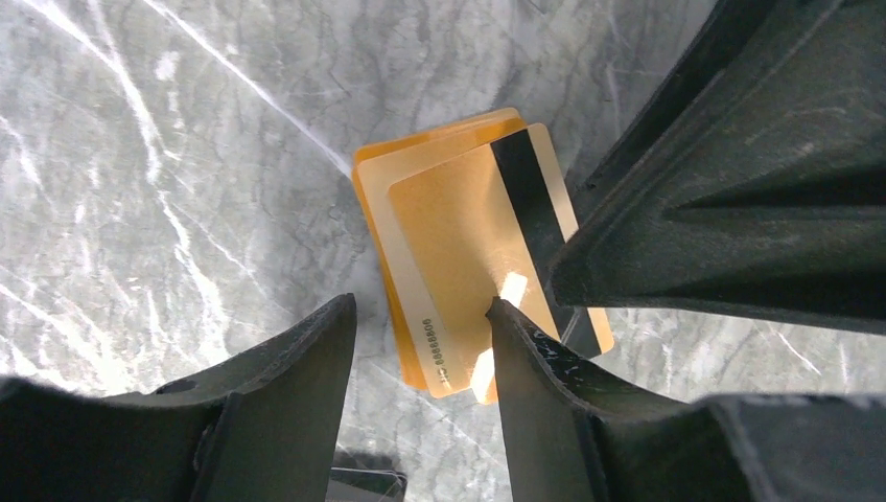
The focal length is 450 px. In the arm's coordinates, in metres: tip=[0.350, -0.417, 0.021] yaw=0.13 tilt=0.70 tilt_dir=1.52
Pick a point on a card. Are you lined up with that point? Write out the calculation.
Card: at (484, 217)
Where the gripper would land if lowered straight down: (423, 306)
Offset right in the image ≈ 0.020 m
Offset up in the image ≈ 0.030 m
Image right, in the arm's axes = (cos(yaw), sin(yaw)) = (cos(0.13), sin(0.13)) = (0.992, 0.130)
Image up, in the arm's axes = (-sin(yaw), cos(yaw)) = (-0.130, 0.992)
Move = offset right × image right + offset up × image up = 0.020 × (0.992, 0.130) + 0.030 × (-0.130, 0.992) = (0.016, 0.032) m
Goal = tip + move = (0.350, -0.417) + (0.016, 0.032) = (0.366, -0.385) m
Length of the move = √(0.016² + 0.032²) = 0.036 m
Lined up (within 0.02 m)? 0.036 ≥ 0.02, so no
